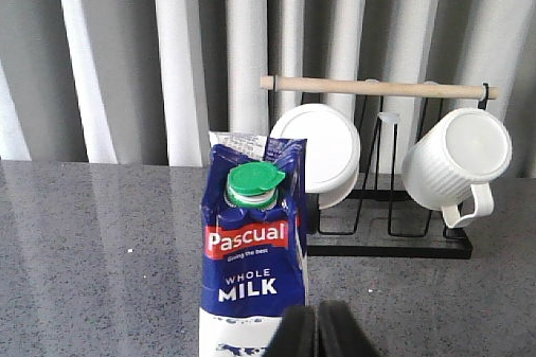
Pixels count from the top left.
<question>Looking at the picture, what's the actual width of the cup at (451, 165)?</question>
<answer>11.4 centimetres</answer>
